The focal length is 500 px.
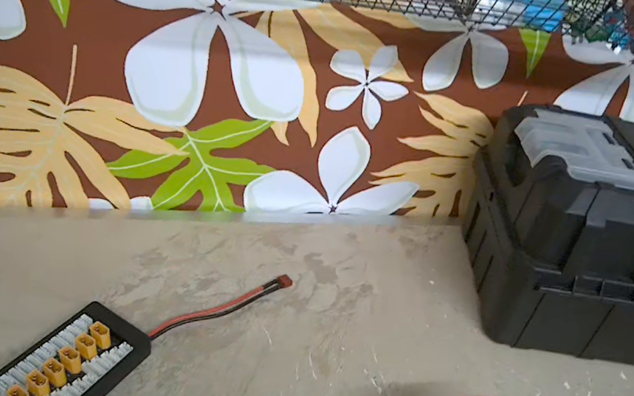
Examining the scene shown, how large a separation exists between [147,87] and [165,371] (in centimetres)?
27.4

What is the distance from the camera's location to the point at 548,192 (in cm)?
41.5

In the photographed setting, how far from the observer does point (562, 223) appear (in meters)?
0.403

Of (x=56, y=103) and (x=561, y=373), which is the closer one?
(x=561, y=373)

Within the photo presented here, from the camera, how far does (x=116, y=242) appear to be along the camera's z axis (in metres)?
0.541

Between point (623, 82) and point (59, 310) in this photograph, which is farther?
point (623, 82)

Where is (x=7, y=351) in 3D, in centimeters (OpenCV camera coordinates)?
(-25.2, 11.9, 42.5)

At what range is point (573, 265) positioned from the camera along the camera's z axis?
415 millimetres

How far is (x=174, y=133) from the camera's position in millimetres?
572

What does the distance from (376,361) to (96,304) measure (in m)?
0.257

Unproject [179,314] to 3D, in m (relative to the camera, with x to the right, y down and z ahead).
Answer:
(-0.127, 0.104, 0.478)

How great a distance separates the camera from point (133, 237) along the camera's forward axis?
21.66 inches

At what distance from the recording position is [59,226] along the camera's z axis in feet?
1.799

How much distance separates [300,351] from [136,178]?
0.283 metres

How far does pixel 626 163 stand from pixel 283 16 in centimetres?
36.2

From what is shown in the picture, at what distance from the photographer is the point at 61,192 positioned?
59.3 centimetres

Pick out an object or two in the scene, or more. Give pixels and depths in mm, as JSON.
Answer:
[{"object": "connector board", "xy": [32, 394], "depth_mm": 383}]

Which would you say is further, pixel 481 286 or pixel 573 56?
pixel 573 56
